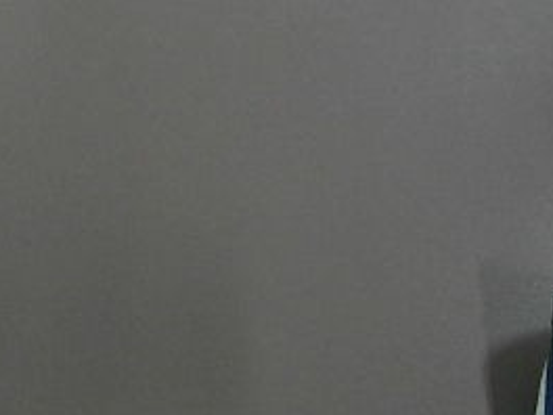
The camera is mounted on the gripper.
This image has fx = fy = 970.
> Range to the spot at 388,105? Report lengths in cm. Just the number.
32.5
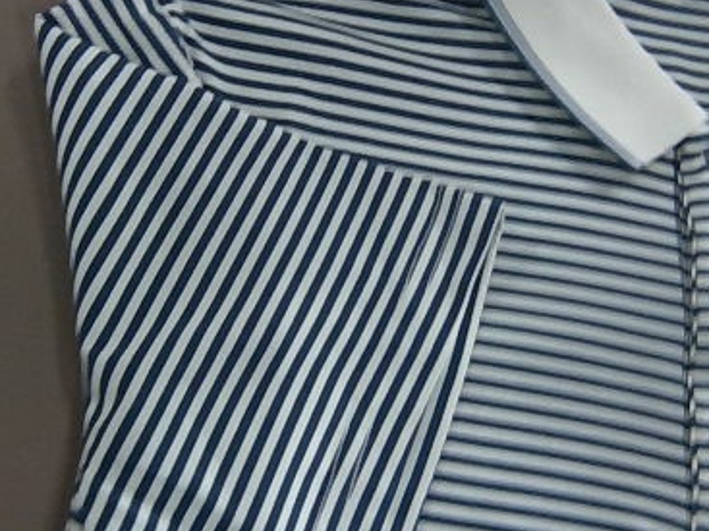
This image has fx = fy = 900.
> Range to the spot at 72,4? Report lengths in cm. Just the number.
28.2
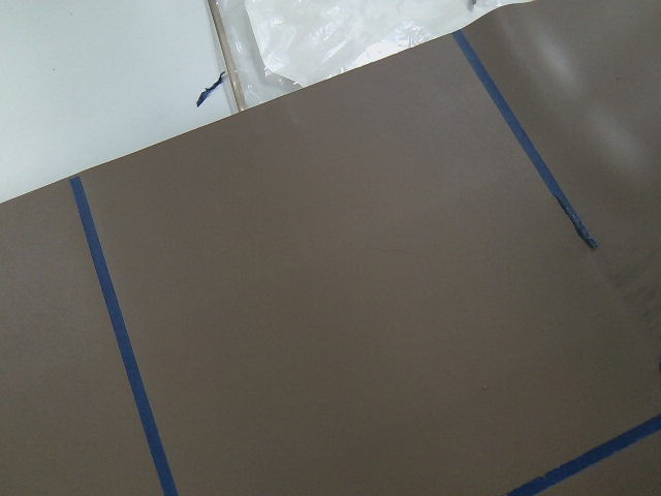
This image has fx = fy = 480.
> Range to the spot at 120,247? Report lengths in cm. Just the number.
43.0
